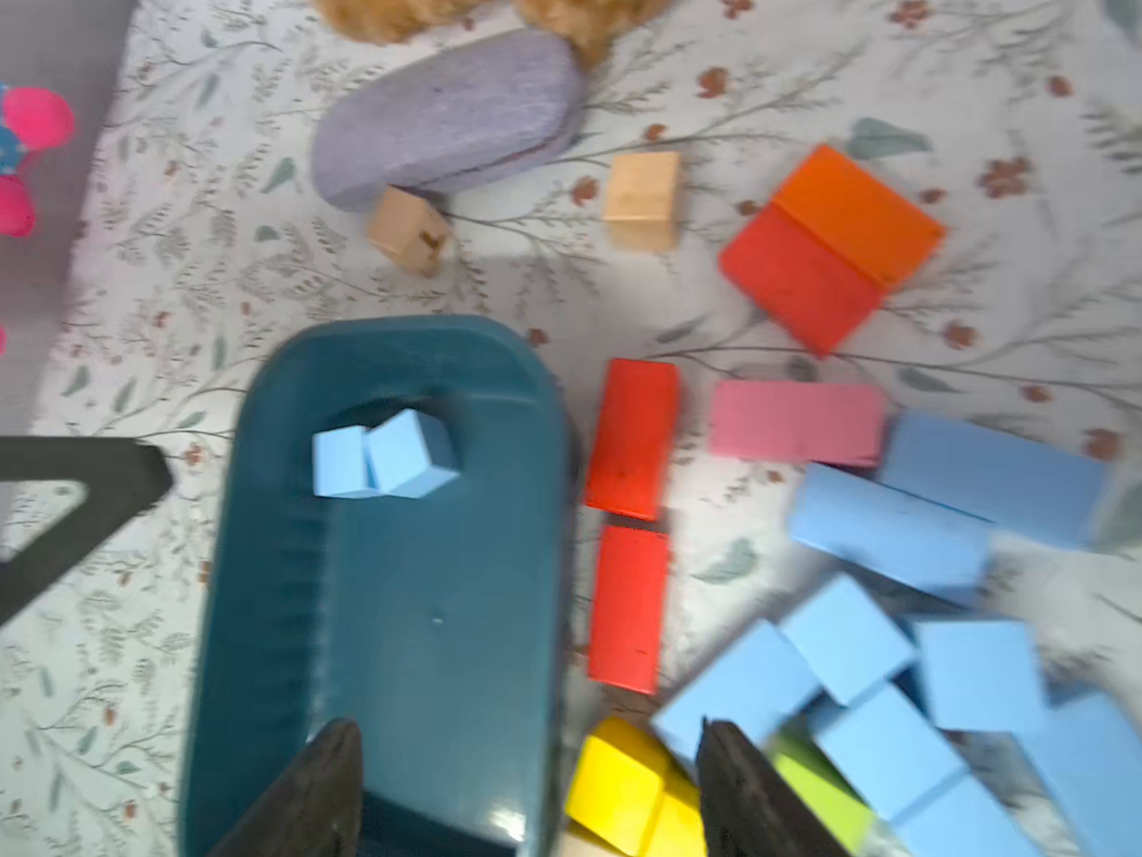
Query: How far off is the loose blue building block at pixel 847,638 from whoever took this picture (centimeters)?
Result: 18.5 centimeters
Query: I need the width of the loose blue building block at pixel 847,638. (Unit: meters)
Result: 0.030 meters
